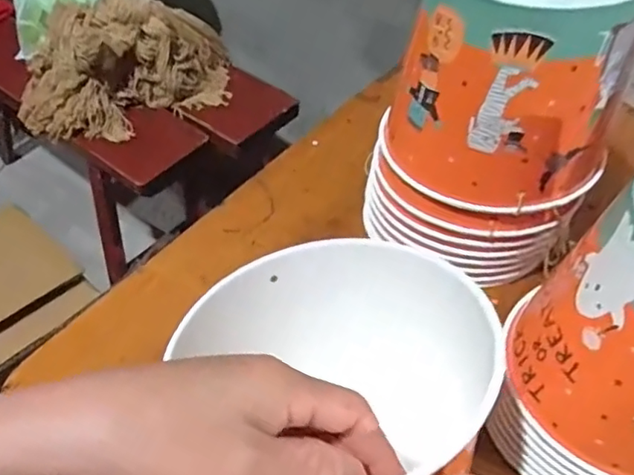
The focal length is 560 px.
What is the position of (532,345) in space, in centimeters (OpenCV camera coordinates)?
(12.7, 6.8, 35.5)

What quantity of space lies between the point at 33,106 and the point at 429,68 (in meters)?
0.727

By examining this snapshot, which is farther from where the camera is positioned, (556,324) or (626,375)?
(556,324)

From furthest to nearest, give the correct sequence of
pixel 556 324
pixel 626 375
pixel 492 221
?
pixel 492 221, pixel 556 324, pixel 626 375

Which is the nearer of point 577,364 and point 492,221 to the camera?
point 577,364

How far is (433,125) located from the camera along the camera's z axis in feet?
1.348

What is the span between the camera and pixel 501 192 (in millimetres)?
417

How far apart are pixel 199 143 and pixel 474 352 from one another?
0.760 meters

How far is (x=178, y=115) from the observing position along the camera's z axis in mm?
952

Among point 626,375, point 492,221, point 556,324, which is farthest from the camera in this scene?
point 492,221

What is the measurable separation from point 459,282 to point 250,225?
0.282 m

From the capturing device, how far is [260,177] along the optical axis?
565 mm

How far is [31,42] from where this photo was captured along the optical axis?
3.307ft

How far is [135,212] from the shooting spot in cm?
155.1

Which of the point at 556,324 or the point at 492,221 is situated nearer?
the point at 556,324

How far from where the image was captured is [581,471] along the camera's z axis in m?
0.345

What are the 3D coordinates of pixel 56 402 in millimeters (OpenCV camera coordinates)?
(-89, 56, 175)

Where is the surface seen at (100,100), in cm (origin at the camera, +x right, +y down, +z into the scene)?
(-35.4, -21.8, 90.0)

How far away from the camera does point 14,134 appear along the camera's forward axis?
1.499m

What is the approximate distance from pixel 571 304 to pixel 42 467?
0.914 ft

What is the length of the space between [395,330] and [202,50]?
821 mm

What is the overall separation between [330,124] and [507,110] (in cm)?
26.6

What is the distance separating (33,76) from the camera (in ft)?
2.946
